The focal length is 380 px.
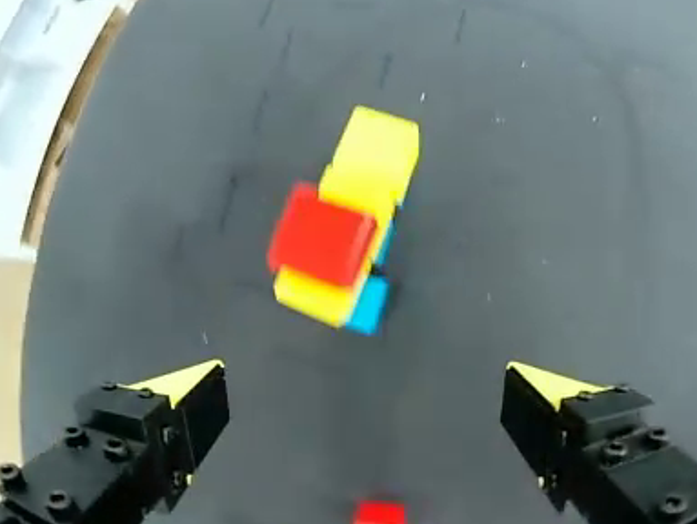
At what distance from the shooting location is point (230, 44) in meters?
0.275

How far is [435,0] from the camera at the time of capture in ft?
0.812

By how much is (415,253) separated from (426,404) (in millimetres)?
99

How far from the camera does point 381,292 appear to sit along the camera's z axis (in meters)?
0.219

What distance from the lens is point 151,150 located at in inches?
11.02

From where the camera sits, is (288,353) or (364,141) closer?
(364,141)

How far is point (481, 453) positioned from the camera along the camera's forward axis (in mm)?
226

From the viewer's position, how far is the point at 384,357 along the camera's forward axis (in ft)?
0.791

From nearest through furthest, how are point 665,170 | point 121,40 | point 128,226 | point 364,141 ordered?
point 364,141
point 665,170
point 128,226
point 121,40

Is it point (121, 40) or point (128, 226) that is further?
point (121, 40)

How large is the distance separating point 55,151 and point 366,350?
60.13 inches

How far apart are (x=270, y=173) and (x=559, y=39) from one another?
249mm

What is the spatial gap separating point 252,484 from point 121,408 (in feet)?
0.763

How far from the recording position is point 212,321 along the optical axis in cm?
26.2

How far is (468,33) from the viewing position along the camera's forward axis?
242 millimetres

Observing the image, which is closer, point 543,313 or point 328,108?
point 543,313

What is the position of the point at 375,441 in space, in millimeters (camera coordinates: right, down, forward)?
(17, 122, 239)

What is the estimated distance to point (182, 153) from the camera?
274mm

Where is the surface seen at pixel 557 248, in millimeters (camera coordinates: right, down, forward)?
(137, -7, 225)

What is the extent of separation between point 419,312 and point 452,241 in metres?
0.050

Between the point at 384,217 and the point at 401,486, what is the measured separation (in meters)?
0.193

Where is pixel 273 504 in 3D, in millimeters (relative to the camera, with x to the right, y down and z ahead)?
(-58, 187, 247)

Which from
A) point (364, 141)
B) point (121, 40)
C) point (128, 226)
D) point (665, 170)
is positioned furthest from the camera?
point (121, 40)
